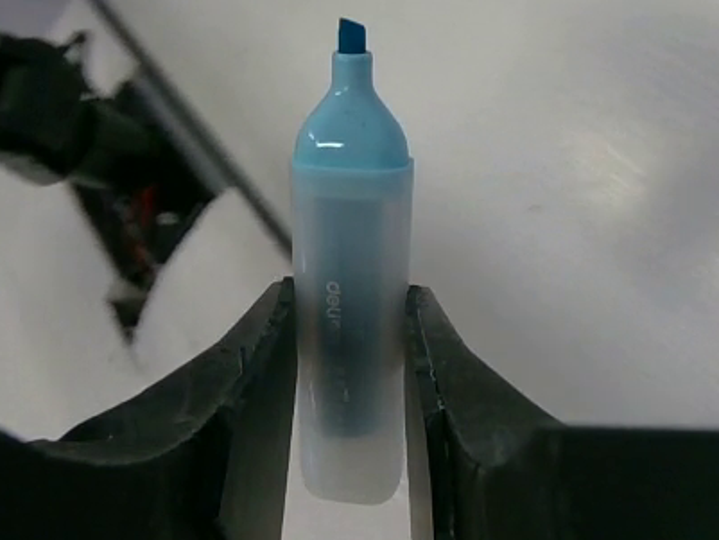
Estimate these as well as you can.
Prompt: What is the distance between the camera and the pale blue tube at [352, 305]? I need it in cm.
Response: The camera is 14.1 cm from the pale blue tube at [352, 305].

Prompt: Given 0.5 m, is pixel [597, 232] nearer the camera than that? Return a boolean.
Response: true

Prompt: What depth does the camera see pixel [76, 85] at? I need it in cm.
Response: That's 49.3 cm.

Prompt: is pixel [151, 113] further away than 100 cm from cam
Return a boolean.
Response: false

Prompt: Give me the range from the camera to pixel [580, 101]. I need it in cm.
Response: Roughly 34.2 cm from the viewpoint.

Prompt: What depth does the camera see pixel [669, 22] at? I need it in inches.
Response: It's about 12.7 in away.

